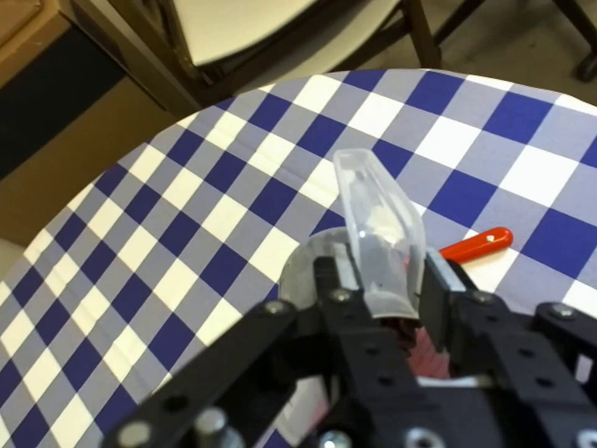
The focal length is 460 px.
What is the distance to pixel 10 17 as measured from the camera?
2.891 ft

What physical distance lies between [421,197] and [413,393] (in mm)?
351

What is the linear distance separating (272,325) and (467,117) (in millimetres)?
382

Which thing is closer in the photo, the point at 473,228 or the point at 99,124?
the point at 473,228

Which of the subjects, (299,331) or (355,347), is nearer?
(355,347)

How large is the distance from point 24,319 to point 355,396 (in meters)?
0.630

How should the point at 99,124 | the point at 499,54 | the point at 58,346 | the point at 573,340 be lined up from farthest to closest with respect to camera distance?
the point at 499,54 → the point at 99,124 → the point at 58,346 → the point at 573,340

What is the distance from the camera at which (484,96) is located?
435 millimetres

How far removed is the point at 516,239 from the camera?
0.368m

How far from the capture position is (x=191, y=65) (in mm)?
1012

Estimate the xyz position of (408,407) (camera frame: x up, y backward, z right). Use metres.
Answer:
(-0.032, -0.080, 0.019)

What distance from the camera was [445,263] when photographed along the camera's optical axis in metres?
0.152

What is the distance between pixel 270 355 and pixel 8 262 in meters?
1.312

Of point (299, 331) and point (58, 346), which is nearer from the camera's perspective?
point (299, 331)

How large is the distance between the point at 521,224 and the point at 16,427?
574mm

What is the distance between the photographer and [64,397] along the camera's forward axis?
1.666 feet

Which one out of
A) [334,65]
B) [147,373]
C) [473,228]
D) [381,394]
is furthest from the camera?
[334,65]

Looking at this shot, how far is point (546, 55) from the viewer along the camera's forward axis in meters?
1.339

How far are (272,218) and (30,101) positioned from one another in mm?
758

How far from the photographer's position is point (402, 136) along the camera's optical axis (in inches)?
17.99

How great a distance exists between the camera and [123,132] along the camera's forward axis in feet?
3.682

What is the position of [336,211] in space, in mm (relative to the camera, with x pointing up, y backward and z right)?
(12, -453, 38)

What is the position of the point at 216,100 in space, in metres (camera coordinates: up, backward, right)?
(0.280, -1.033, -0.187)
